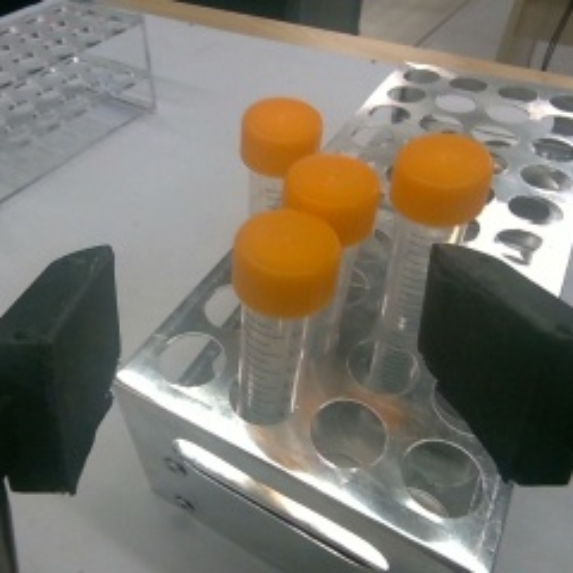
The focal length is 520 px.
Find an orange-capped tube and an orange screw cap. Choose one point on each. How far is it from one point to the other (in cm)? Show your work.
Orange-capped tube: at (285, 263), depth ≈ 9.5 cm
Orange screw cap: at (442, 173), depth ≈ 11.0 cm
Offset across the image ≈ 4.0 cm
Depth offset = 11.0 - 9.5 = 1.5 cm
Straight-line distance = √(offset across the image² + depth offset²) = √(4.0² + 1.5²) = 4.3 cm
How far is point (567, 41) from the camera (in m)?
1.300
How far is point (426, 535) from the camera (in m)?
0.114
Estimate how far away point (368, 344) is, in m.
0.149
